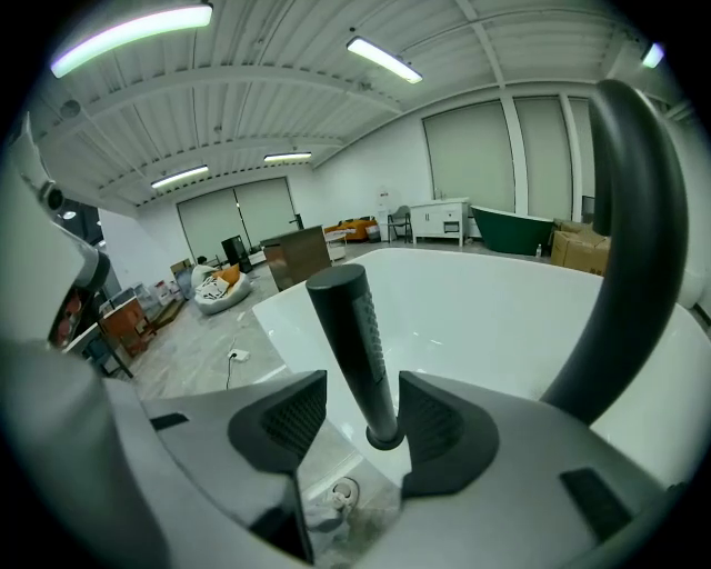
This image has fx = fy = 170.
Measured from the camera, the bathtub seen at 500,323 is 0.5m away.
Of the spot at pixel 287,307 and the spot at pixel 223,383, the more distant from the viewpoint is the spot at pixel 223,383.
The 3D distance between the spot at pixel 287,307 and the bathtub seen at 500,323 comes to 0.8m.
For the spot at pixel 471,179 versus the spot at pixel 302,207, closer to the camera is the spot at pixel 471,179.
The spot at pixel 230,190 is at a depth of 3.8m.
The distance from the camera to the spot at pixel 432,197 comes out to 3.1m.
The straight-line distance between the spot at pixel 471,179 and the spot at pixel 287,228 is 5.3m.
